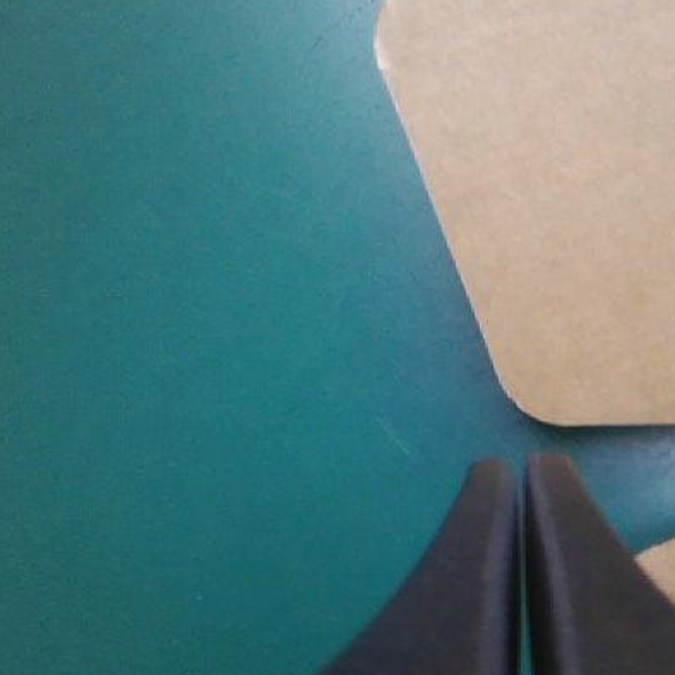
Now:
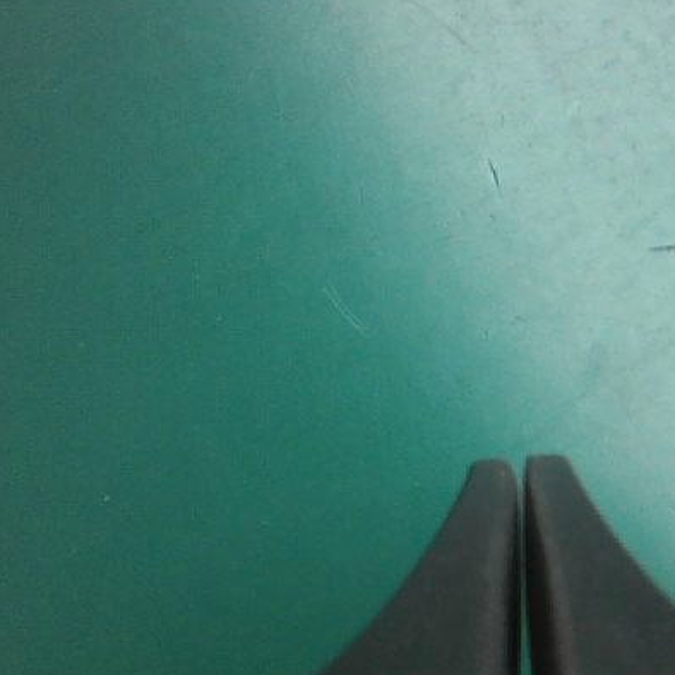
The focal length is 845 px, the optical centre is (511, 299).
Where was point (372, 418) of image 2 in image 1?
[420, 532]
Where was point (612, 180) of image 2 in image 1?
[621, 322]
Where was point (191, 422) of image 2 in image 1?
[266, 533]
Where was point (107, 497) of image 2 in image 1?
[198, 598]
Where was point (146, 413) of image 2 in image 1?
[227, 525]
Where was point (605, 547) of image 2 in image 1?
on the gripper
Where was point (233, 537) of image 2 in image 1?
[307, 633]
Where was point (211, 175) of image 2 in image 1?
[273, 312]
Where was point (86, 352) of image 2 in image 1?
[173, 470]
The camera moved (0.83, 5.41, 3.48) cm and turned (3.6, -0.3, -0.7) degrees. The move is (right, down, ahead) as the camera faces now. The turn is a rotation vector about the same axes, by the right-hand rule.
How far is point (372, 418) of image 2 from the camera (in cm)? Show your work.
Match in image 1: (420, 532)
Lens distortion: small
With the camera's turn undone = (420, 532) rotated by (-3.6, 0.3, 0.7) degrees = (420, 589)
Disparity in y = 589 - 418 = 171 px
Pixels from centre = 589 - 299 = 290 px
Depth = (focal length * move down - pixels from centre * move ahead) / disparity = (845 * 5.41 - 290 * 3.48) / 171 = (4571.45 - 1009.2) / 171 = 3562.25 / 171 = 20.8 cm
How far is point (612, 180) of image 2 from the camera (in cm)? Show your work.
Match in image 1: (621, 322)
Lens distortion: small
With the camera's turn undone = (621, 322) rotated by (-3.6, 0.3, 0.7) degrees = (625, 377)
Disparity in y = 377 - 180 = 197 px
Pixels from centre = 377 - 299 = 78 px
Depth = (focal length * move down - pixels from centre * move ahead) / disparity = (845 * 5.41 - 78 * 3.48) / 197 = (4571.45 - 271.44) / 197 = 4300.01 / 197 = 21.8 cm
